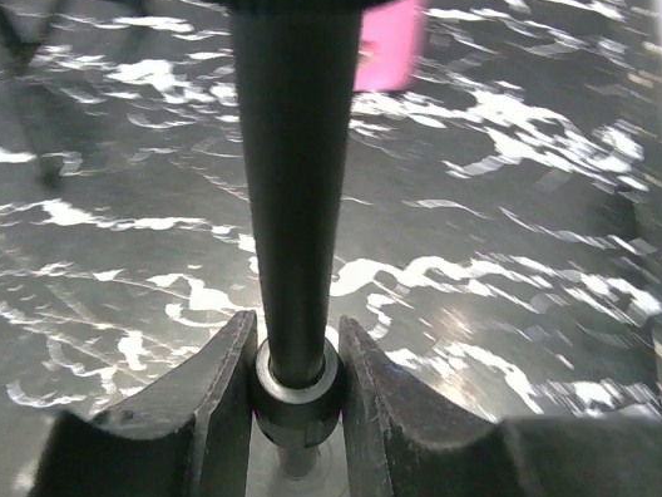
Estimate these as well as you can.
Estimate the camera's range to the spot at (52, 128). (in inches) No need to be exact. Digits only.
13
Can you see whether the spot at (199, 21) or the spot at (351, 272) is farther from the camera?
spot at (199, 21)
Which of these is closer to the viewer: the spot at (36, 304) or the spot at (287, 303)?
spot at (287, 303)
